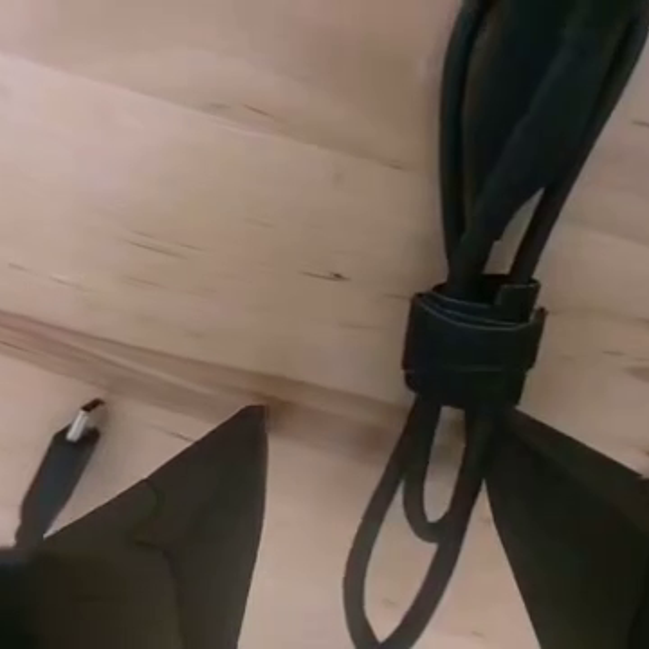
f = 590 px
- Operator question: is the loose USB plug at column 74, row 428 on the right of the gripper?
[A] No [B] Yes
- [A]
